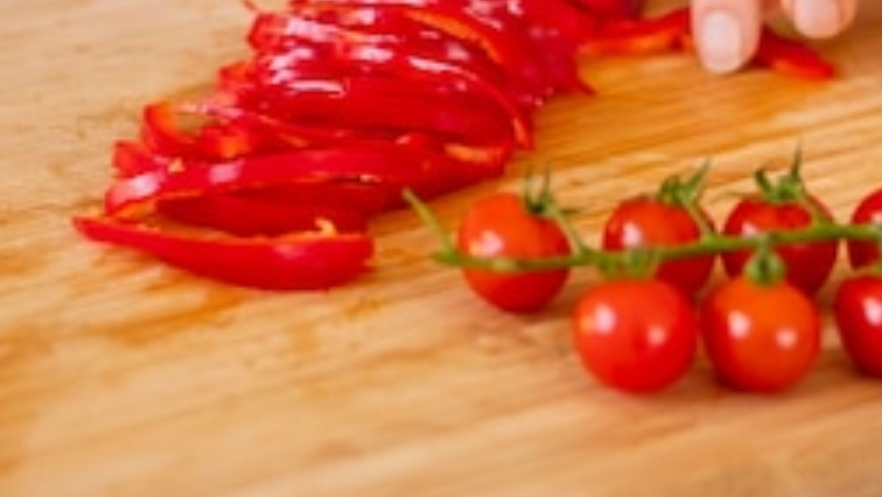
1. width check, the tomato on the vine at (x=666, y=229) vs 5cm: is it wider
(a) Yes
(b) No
b
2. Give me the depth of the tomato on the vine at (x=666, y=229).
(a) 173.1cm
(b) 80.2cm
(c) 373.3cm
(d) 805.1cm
b
